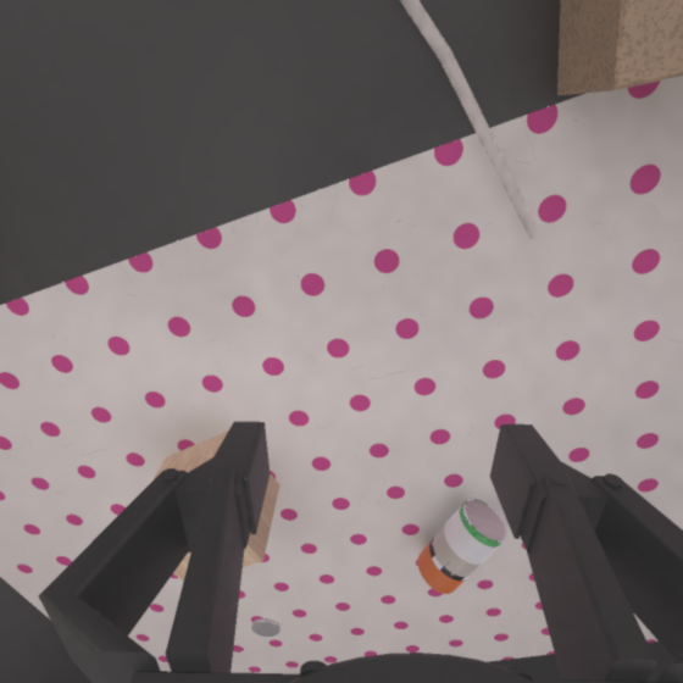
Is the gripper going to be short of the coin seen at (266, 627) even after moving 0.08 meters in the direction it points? no
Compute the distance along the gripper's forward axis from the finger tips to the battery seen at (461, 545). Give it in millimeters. about 31 millimeters
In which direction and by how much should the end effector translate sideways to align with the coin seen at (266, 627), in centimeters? left: 6.9 centimeters
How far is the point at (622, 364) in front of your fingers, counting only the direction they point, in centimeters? about 4.9 centimeters
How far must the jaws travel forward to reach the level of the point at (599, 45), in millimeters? about 20 millimeters
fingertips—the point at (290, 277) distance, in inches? about 3.1 inches
